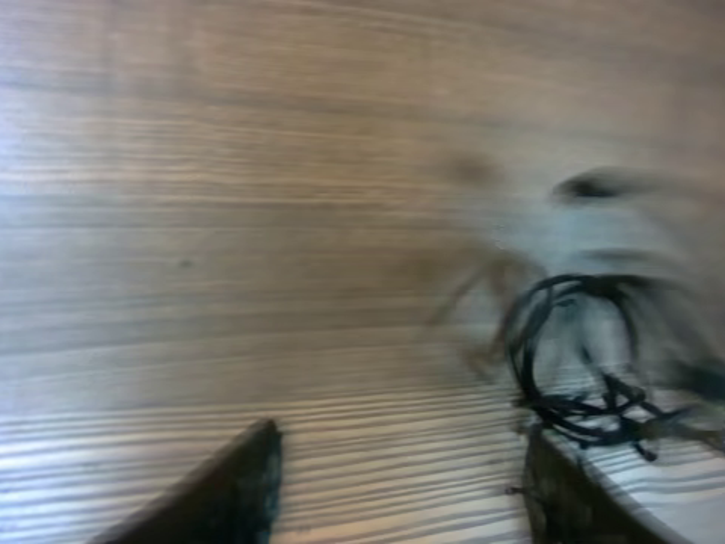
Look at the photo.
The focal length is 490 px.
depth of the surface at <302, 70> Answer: 27.9 centimeters.
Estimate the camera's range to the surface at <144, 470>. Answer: 30.0 centimeters.
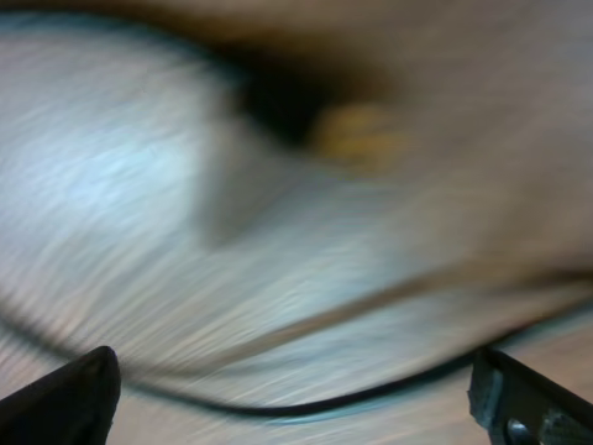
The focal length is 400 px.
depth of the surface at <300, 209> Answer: 10.0 centimeters.
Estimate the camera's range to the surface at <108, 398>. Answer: 8.9 centimeters.
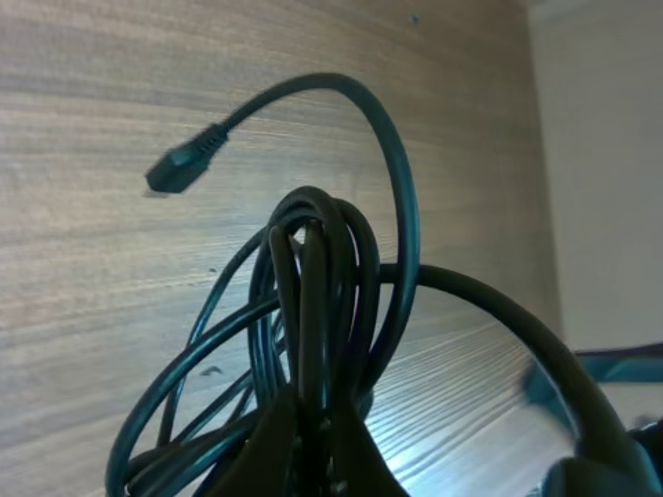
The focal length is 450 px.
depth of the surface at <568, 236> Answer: 79.1 centimeters.
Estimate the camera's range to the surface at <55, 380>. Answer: 29.8 centimeters.
